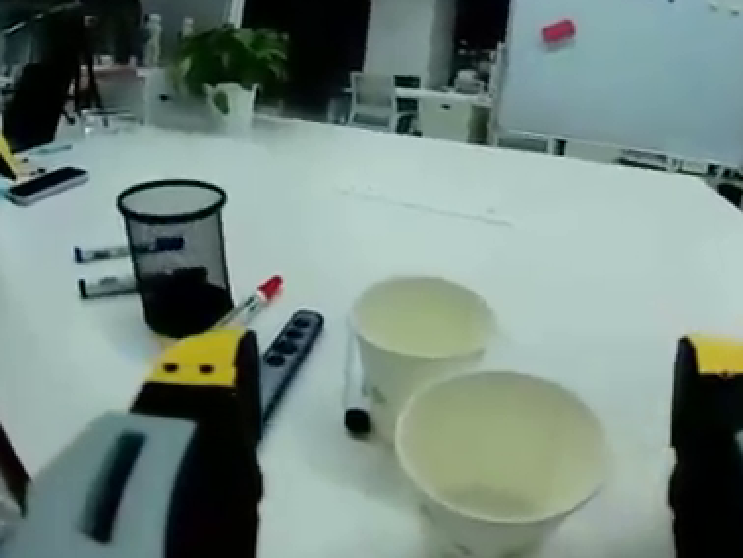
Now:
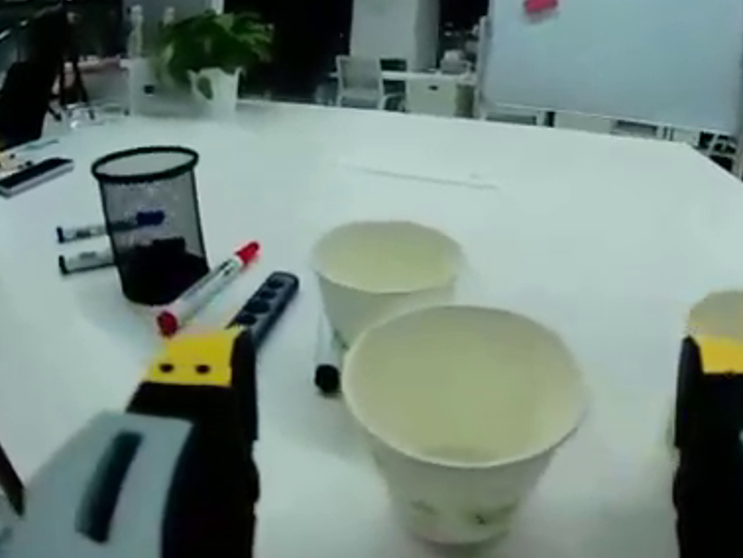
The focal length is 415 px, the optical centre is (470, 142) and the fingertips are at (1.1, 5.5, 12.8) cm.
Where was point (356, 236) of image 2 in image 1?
[391, 293]
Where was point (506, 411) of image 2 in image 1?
[533, 469]
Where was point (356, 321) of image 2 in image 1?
[394, 379]
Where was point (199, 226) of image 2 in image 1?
[225, 263]
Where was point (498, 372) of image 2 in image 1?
[526, 431]
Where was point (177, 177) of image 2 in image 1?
[206, 219]
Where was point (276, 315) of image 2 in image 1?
[303, 355]
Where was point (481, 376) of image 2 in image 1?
[511, 435]
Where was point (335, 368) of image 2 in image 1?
[366, 413]
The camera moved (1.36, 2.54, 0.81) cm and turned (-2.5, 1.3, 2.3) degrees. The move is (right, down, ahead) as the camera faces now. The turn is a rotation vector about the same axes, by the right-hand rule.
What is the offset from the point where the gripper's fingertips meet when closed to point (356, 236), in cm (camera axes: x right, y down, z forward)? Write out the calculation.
In image 1: (391, 293)
Lens distortion: too large to triangulate
Estimated depth ~ 20.7 cm
Right of the camera ~ -6.0 cm
Down from the camera ~ 4.9 cm
From the fingertips = (right, down, depth) - fingertips = (-6.0, 4.9, 20.7) - (1.1, 5.5, 12.8) = (-7.1, -0.6, 7.9) cm
Would closing now pinch that exact spot? no
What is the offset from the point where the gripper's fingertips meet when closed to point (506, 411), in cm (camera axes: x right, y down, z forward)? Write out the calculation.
In image 1: (533, 469)
Lens distortion: too large to triangulate
Estimated depth ~ 13.3 cm
Right of the camera ~ 1.3 cm
Down from the camera ~ 10.2 cm
From the fingertips = (right, down, depth) - fingertips = (1.3, 10.2, 13.3) - (1.1, 5.5, 12.8) = (0.2, 4.7, 0.5) cm
Would closing now pinch that exact spot? no
